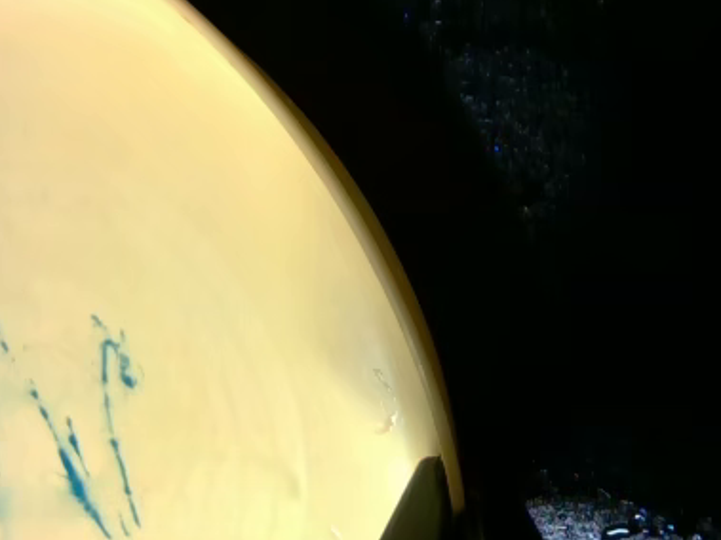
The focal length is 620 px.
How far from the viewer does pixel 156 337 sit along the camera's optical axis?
0.412 ft

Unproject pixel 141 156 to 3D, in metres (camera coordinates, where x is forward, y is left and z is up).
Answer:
(0.116, 0.038, 0.020)

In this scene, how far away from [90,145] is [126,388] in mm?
49

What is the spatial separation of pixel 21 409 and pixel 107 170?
6.4 cm

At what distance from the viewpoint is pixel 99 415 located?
0.138 metres

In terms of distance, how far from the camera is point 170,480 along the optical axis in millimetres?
135

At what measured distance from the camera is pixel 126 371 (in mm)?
132

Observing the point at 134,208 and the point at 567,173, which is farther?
the point at 134,208

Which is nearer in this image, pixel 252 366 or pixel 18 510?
pixel 252 366

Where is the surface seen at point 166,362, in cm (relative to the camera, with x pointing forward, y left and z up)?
(12.6, 3.7, -1.8)

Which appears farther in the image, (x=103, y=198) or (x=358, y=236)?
(x=103, y=198)

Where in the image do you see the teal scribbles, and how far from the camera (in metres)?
(77, 480), 0.147 metres

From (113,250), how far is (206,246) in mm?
21

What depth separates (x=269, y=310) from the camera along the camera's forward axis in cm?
11.4

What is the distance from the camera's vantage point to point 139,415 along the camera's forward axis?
0.134 meters

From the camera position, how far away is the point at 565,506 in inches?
3.90

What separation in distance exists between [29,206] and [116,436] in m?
0.050

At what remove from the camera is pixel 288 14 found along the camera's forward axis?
0.322 feet
